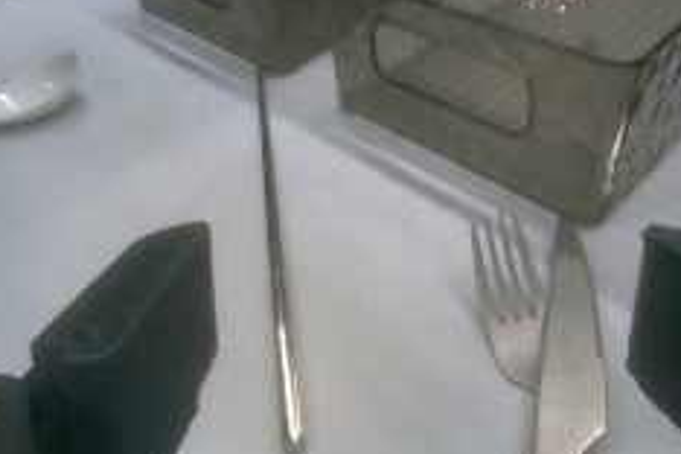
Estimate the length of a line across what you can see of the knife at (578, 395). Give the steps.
Real size ≈ 1.9 cm
Endpoints: (540, 392), (604, 398)
Apparent size = √((604 - 540)² + (398 - 392)²) = 64 px
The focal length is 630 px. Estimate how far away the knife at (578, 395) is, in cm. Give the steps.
Depth = focal length × real size / apparent size = 630 × 1.9 / 64 = 18.7 cm
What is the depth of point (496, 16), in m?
0.391
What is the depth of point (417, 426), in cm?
20.4
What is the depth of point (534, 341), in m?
0.223
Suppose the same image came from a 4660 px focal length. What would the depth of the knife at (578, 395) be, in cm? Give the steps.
Depth = focal length × real size / apparent size = 4660 × 1.9 / 64 = 138.3 cm
